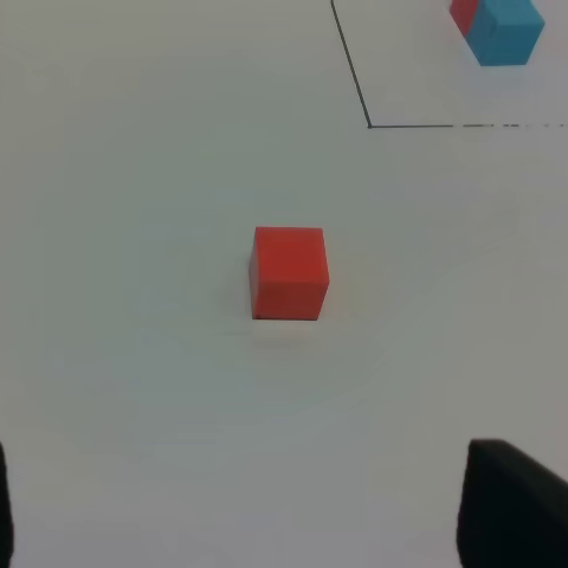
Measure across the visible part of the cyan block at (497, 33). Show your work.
Physical size ≈ 5.5 cm
Endpoints: (468, 33), (540, 33)
Apparent size = 540 - 468 = 72 px
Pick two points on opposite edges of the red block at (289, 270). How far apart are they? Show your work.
Physical size ≈ 5.0 cm
Endpoints: (289, 228), (289, 318)
Apparent size = 318 - 228 = 90 px
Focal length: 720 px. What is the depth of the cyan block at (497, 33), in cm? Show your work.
Depth = focal length × physical size / apparent size = 720 × 5.5 / 72 = 55.0 cm
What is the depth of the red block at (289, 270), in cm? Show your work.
Depth = focal length × physical size / apparent size = 720 × 5.0 / 90 = 40.0 cm
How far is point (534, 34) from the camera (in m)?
0.55
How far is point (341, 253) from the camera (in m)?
0.44
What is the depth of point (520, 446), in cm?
36.3
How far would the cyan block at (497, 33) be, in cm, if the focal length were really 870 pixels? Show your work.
Depth = focal length × physical size / apparent size = 870 × 5.5 / 72 = 66.5 cm
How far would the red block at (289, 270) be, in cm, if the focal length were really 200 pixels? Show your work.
Depth = focal length × physical size / apparent size = 200 × 5.0 / 90 = 11.1 cm
